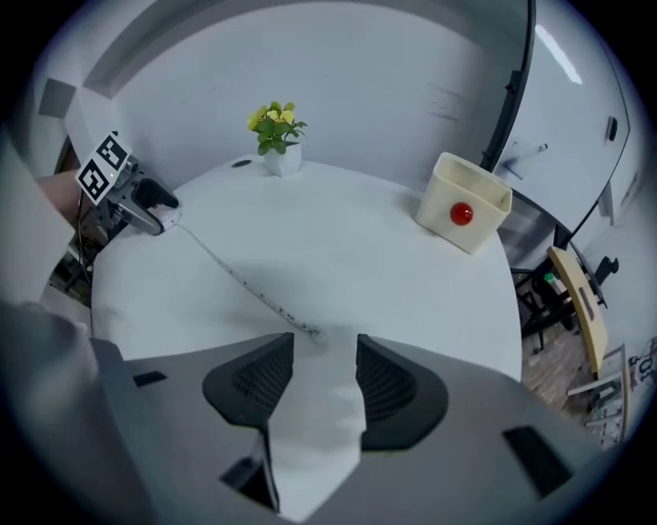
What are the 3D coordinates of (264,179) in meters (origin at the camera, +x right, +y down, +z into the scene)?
(-0.152, -0.188, 0.318)

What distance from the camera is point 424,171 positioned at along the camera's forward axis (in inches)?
23.81

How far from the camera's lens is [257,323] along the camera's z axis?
13.0 centimetres

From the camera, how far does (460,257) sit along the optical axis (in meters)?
0.192

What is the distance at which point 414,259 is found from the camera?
0.186 meters

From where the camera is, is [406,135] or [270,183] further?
[406,135]

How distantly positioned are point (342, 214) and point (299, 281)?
0.132m

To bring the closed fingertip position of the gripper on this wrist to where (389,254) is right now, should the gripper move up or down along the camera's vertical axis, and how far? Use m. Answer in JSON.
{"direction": "up", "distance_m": 0.061}

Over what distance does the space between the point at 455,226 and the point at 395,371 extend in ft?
0.718

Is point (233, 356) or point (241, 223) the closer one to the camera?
point (233, 356)

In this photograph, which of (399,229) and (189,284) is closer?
(189,284)

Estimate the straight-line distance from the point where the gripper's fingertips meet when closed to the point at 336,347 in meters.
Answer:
0.028

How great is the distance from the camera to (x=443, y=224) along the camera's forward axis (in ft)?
0.649

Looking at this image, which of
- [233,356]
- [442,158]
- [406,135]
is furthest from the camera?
[406,135]

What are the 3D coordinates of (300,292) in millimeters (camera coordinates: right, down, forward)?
(-30, 32, 153)

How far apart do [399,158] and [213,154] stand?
2.765 feet

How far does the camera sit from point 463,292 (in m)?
0.156

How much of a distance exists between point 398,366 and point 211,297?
0.179 m

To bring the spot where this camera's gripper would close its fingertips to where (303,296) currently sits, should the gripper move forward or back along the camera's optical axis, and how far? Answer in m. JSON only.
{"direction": "forward", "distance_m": 0.043}

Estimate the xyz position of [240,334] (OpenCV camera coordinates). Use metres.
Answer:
(-0.082, 0.067, 0.122)

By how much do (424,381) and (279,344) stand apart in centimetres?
8.0

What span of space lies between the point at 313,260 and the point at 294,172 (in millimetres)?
271

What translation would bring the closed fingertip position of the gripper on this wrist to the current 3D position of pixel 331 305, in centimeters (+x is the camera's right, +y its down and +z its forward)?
(0.8, -1.1, 4.0)

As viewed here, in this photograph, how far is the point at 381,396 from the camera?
0.231ft

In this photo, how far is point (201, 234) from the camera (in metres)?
0.202

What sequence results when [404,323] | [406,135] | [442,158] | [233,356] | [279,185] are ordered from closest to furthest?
1. [233,356]
2. [404,323]
3. [442,158]
4. [279,185]
5. [406,135]

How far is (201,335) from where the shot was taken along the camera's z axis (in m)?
0.116
